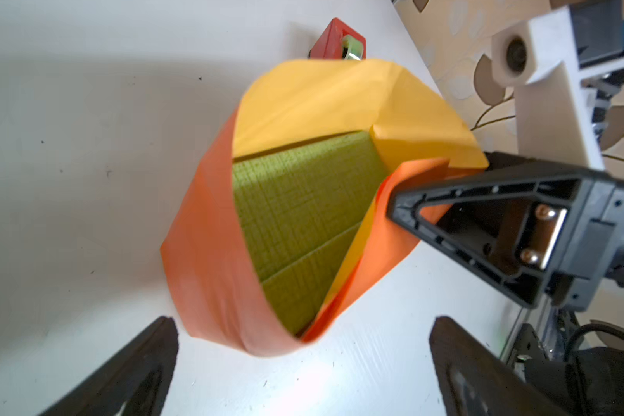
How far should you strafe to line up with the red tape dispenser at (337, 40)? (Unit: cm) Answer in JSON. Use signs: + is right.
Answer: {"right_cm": 4.6}
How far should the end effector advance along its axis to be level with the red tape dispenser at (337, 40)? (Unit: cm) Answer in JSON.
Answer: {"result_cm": 31.8}
